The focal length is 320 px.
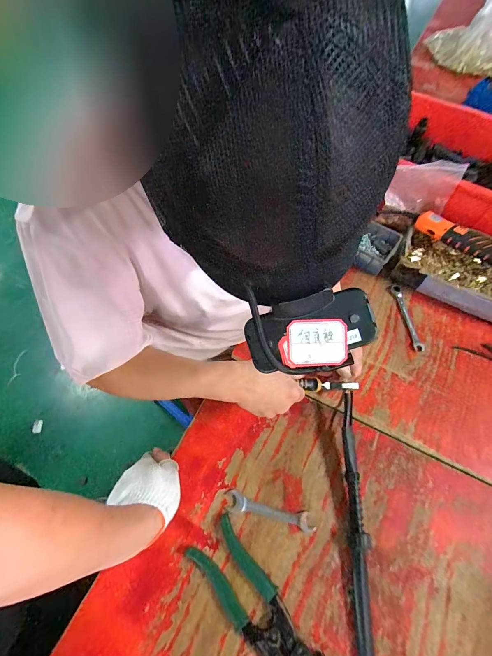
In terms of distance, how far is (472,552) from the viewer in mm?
468

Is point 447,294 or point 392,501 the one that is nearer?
point 392,501

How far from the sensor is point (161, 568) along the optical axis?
1.497 ft

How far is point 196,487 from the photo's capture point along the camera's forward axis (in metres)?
0.51

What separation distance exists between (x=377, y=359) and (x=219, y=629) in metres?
0.49

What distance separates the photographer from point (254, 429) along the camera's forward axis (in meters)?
0.56

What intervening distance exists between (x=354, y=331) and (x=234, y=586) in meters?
0.41

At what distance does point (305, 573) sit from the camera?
454mm

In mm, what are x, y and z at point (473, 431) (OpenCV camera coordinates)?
(394, 179, 559)

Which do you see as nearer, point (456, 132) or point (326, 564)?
point (326, 564)

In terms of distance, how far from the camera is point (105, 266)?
36.5cm

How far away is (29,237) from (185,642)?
0.52 m

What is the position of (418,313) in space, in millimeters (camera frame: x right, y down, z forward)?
(359, -30, 669)

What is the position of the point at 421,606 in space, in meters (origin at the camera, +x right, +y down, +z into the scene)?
(0.237, 0.377, 0.437)

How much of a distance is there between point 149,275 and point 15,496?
267 mm

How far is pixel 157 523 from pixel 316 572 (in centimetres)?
23.4

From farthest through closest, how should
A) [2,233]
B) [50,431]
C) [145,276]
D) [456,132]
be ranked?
[2,233], [50,431], [456,132], [145,276]

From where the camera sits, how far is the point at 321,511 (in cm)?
49.0

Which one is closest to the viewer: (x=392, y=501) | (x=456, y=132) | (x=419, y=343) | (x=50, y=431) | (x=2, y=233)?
(x=392, y=501)

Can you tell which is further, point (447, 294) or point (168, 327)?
point (447, 294)

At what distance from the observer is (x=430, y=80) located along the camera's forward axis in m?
1.09

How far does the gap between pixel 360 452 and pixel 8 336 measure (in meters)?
1.66

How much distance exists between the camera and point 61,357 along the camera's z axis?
425 mm
